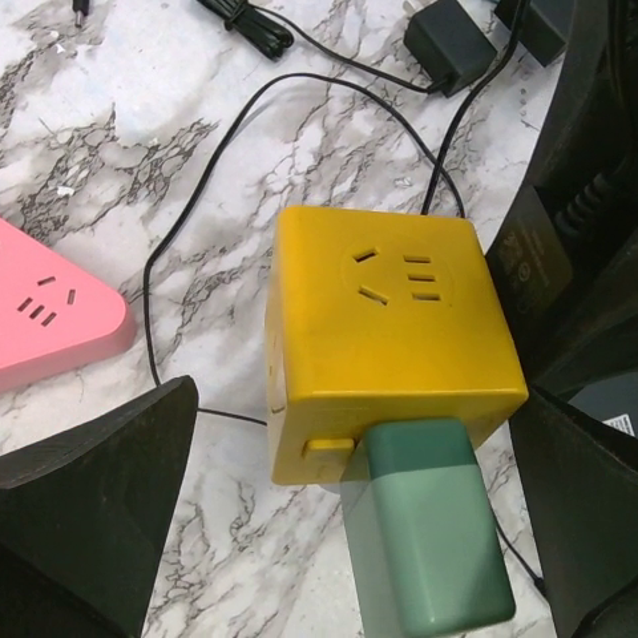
(1) Looking down the gripper's axis, how far ahead of the tips is the pink power strip at [12, 306]?
Solution: 8 cm forward.
(2) How far does the hand have to reach forward to get level with the black adapter plug at [537, 259]?
Solution: Roughly 2 cm.
(3) Say whether the black adapter plug at [537, 259] is left of the gripper. Yes or no?
Solution: no
(4) I want to know how far the green plug at [429, 532] is from the camera.
Solution: 11 cm.
(5) To grab the pink power strip at [12, 306], do I steer left or right?
Solution: Going by the photo, left.
(6) what depth is the yellow cube at [391, 339] at
Solution: Approximately 12 cm.
